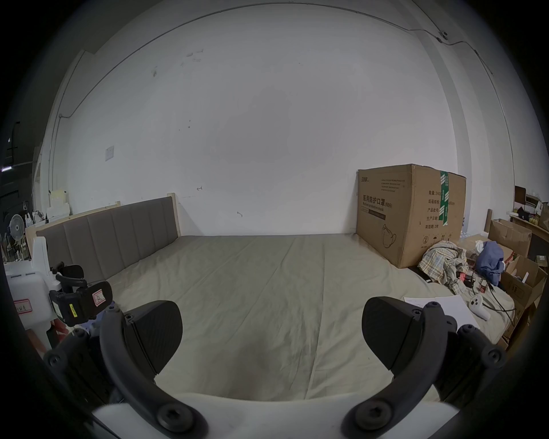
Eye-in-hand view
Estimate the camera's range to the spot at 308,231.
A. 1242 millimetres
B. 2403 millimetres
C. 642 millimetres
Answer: A
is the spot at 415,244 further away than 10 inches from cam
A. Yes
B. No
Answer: A
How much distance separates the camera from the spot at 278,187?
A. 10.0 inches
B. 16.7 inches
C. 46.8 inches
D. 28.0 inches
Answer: C
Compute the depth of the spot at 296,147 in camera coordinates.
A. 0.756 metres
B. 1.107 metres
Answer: B
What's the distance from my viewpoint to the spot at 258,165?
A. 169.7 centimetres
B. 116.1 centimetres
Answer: B
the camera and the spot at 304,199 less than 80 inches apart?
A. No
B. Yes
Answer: B
